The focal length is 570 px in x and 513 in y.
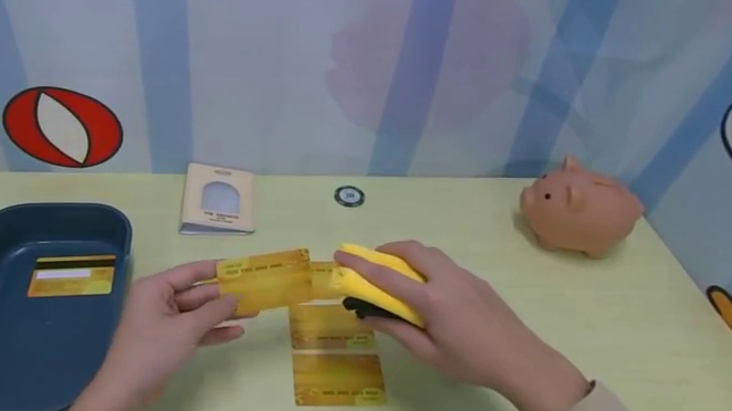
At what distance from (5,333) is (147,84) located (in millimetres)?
319

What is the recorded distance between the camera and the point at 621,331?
677mm

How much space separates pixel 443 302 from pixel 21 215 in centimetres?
43.7

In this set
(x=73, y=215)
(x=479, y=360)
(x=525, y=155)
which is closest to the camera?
(x=479, y=360)

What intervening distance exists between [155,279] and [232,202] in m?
0.25

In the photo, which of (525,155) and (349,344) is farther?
(525,155)

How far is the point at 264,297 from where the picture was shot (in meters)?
0.51

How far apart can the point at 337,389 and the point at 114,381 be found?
23.3cm

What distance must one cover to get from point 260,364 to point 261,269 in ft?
0.42

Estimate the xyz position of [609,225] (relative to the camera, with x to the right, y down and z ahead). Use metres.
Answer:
(0.269, 0.020, 0.717)

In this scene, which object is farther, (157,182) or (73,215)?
(157,182)

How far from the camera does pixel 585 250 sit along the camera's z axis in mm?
745

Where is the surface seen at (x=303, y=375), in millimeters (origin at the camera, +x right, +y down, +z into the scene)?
(-62, 178, 578)

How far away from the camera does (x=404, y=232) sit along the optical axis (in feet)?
2.38

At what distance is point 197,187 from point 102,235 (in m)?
0.13

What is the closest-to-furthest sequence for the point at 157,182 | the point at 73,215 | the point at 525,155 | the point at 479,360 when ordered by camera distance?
1. the point at 479,360
2. the point at 73,215
3. the point at 157,182
4. the point at 525,155

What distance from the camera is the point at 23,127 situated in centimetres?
62.4

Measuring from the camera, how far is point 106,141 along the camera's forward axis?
65.9 cm

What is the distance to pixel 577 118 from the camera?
78.0 centimetres

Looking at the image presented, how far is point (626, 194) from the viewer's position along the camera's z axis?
715mm

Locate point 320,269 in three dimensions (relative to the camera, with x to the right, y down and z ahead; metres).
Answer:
(-0.044, 0.066, 0.552)

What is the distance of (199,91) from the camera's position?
63.1cm

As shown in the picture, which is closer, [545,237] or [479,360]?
[479,360]
